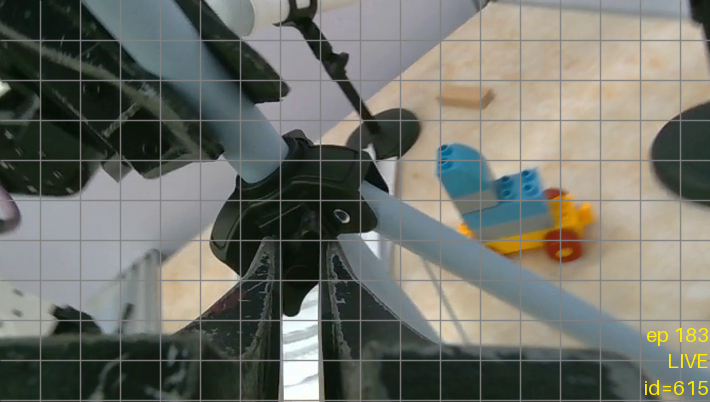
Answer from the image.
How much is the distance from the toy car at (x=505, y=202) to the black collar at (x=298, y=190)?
262 millimeters
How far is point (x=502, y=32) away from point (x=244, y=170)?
637 millimeters
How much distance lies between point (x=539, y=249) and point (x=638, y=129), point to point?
152 millimeters
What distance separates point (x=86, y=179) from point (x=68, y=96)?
135 millimeters
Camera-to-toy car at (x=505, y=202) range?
367 millimeters
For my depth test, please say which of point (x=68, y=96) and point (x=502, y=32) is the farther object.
Point (x=502, y=32)
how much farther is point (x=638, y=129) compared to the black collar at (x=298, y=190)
294 millimeters
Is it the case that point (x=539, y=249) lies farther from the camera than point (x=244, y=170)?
Yes
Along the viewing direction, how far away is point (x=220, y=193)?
789 millimeters
